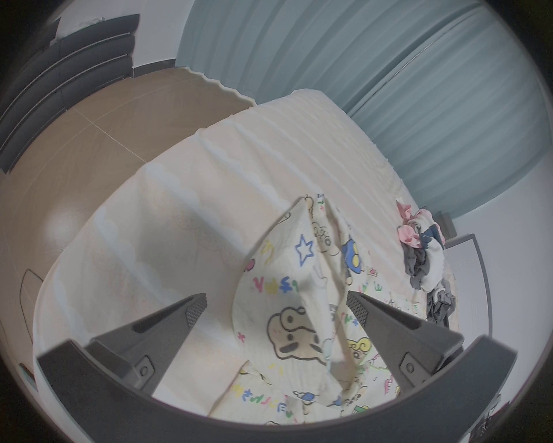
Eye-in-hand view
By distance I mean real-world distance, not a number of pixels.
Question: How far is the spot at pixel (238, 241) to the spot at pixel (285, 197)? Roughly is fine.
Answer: 4 in

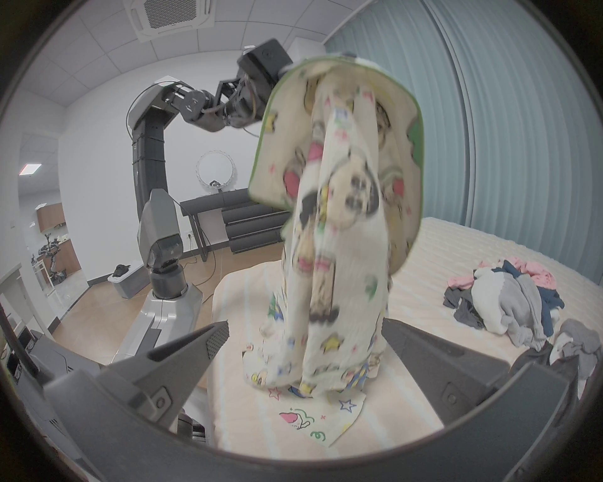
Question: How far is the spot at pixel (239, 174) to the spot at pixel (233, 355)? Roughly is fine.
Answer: 84 in

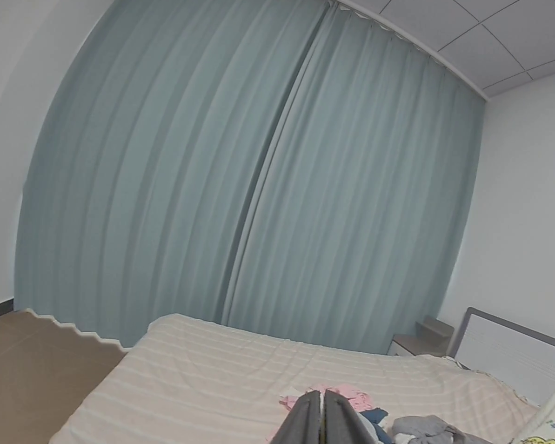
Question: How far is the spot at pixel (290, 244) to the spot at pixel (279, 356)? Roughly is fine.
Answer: 28 in

